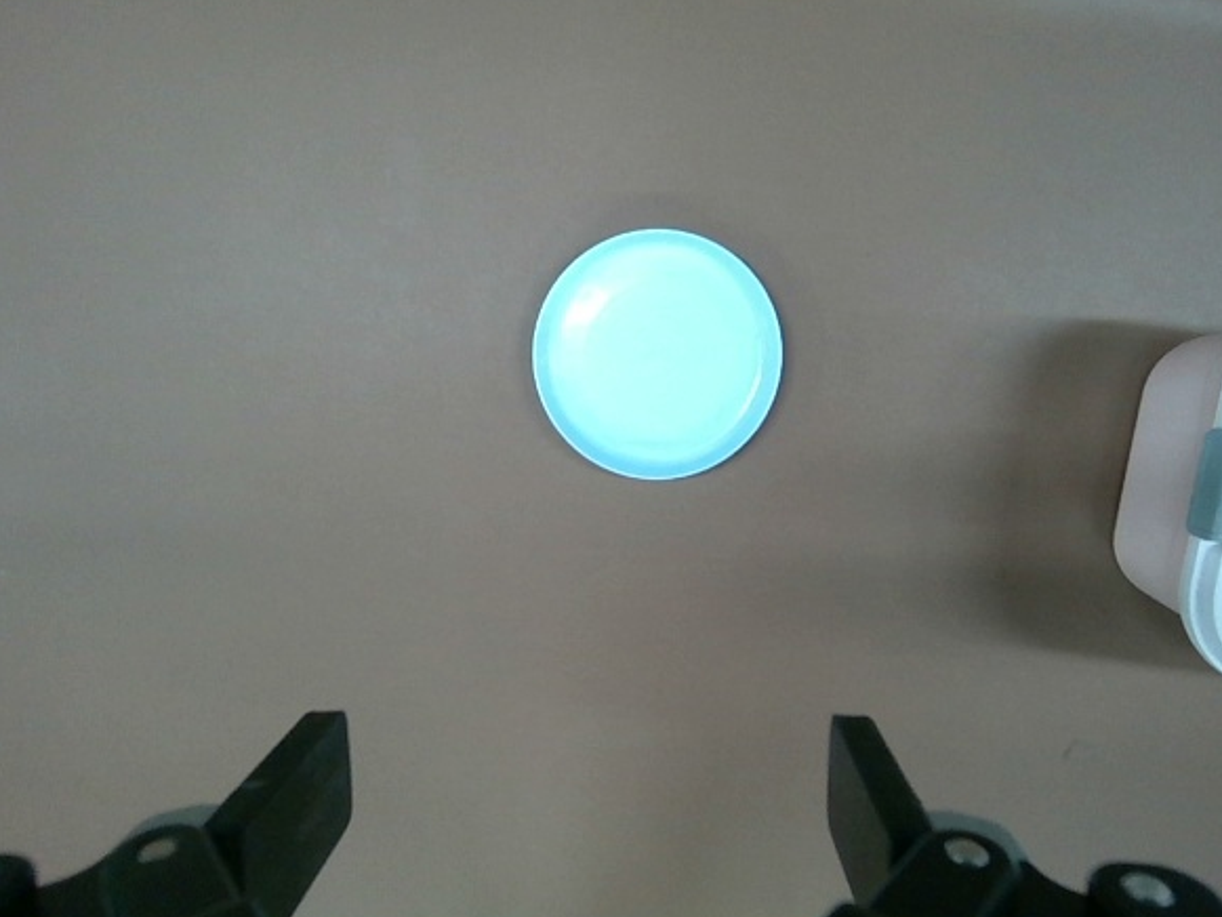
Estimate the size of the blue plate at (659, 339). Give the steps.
Real size ≈ 18.4 cm
Opposite edges: (657, 230), (657, 478)
Size in pixels = 478 - 230 = 248 px
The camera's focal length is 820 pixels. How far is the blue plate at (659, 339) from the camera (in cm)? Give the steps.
Distance = focal length × real size / size in pixels = 820 × 18.4 / 248 = 60.8 cm
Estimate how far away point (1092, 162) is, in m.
0.59
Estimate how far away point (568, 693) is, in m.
0.66
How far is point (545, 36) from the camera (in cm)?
60.1
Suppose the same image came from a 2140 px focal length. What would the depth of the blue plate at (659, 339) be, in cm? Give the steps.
Distance = focal length × real size / size in pixels = 2140 × 18.4 / 248 = 158.8 cm
